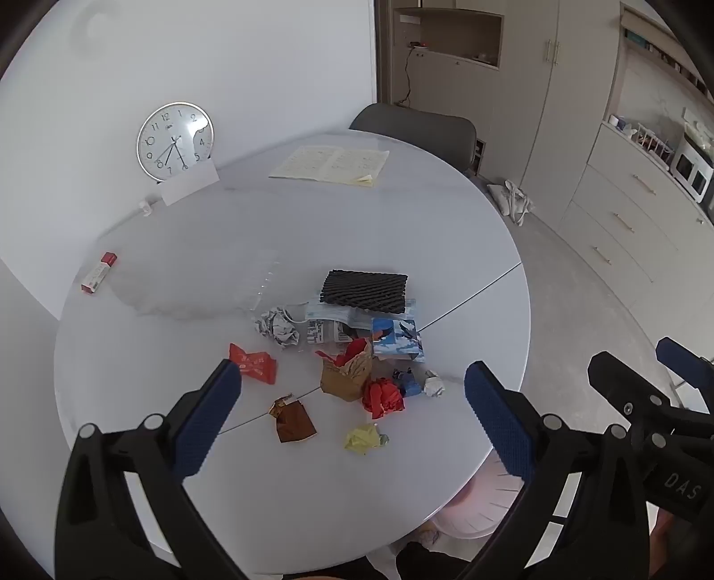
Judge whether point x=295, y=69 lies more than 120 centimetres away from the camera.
no

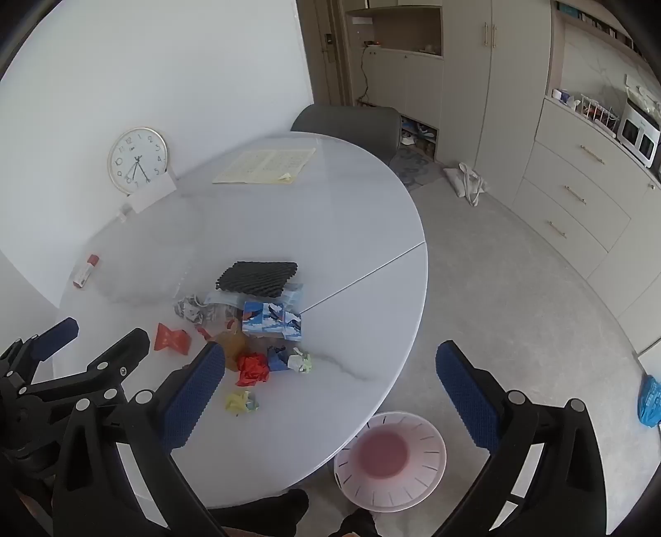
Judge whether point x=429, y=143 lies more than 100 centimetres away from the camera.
yes

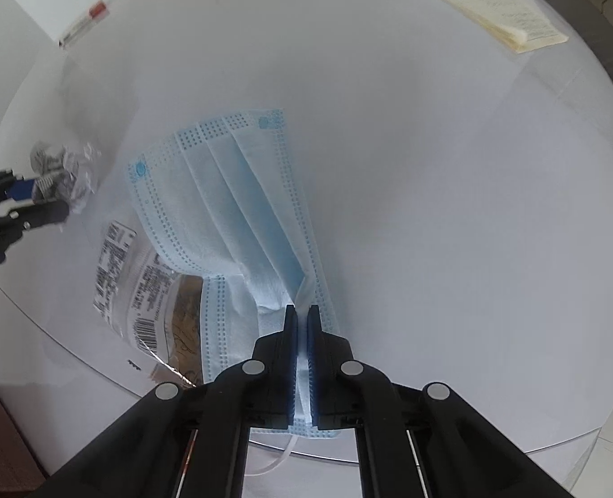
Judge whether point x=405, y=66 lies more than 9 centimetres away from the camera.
yes

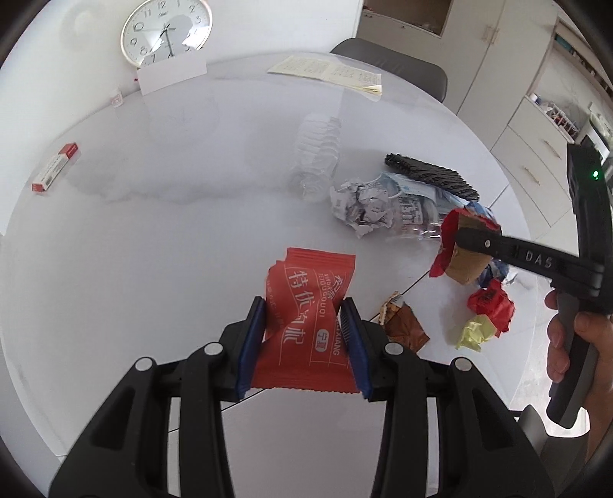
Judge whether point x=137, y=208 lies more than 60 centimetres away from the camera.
no

